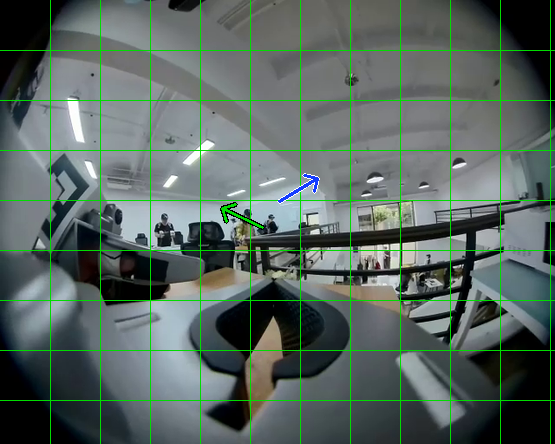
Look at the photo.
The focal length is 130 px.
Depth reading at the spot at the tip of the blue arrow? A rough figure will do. 3.5 m
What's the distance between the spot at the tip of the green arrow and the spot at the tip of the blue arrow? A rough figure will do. 5.1 m
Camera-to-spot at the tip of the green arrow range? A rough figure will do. 6.6 m
